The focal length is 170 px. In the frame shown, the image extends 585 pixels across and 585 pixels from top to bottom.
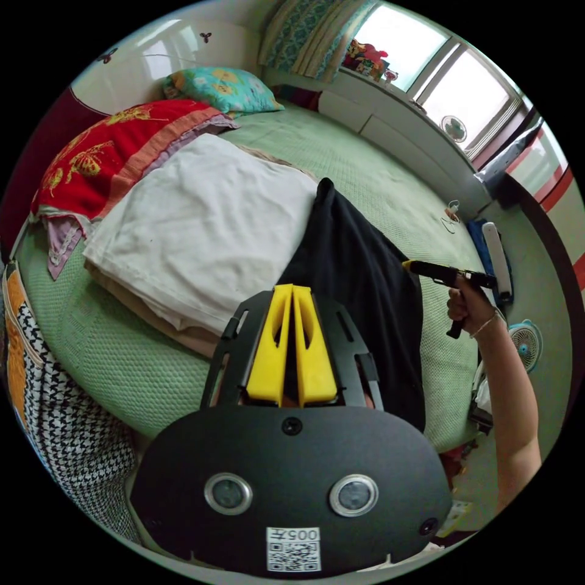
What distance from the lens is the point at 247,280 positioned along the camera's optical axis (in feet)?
0.67

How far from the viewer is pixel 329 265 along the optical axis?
0.878 ft

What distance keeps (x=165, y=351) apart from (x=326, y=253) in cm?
28.1

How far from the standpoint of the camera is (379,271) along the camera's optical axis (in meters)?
0.31

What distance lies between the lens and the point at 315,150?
20.26 inches

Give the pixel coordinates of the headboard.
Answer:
[152, 55]

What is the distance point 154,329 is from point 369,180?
780 millimetres

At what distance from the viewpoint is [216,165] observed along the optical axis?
222 millimetres

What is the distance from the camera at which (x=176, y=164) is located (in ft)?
0.60

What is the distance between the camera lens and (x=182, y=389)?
0.18 metres

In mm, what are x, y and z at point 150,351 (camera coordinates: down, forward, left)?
(75, 178, 202)

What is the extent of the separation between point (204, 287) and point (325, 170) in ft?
1.68

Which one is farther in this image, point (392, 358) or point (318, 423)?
point (392, 358)

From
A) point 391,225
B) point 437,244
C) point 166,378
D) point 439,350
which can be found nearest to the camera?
point 166,378

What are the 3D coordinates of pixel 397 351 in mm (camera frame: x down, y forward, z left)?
(99, 270, -182)

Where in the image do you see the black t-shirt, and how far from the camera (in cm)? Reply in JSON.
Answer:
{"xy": [359, 286], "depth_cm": 28.5}

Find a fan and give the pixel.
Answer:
(528,342)

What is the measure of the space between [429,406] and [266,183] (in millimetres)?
587

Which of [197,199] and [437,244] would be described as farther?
[437,244]

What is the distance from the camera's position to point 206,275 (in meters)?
0.19
